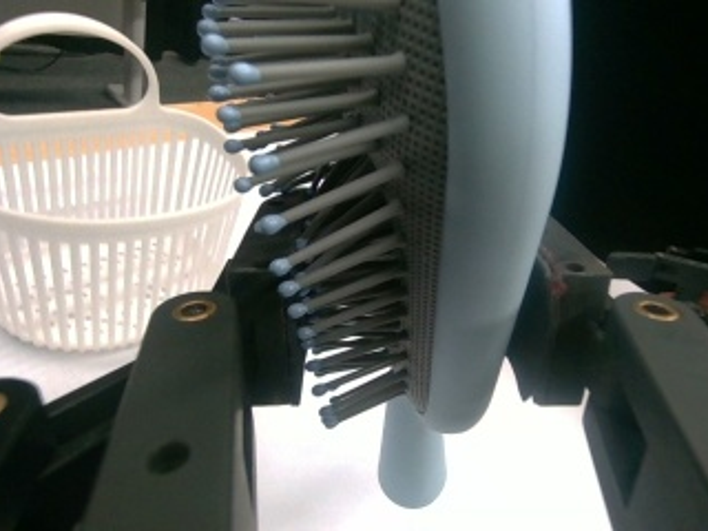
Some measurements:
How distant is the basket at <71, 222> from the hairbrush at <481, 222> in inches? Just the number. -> 7.2
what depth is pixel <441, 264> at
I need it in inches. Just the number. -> 3.0
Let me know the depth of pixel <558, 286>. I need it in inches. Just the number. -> 3.2
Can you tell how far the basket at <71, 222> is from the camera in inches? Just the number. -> 7.8
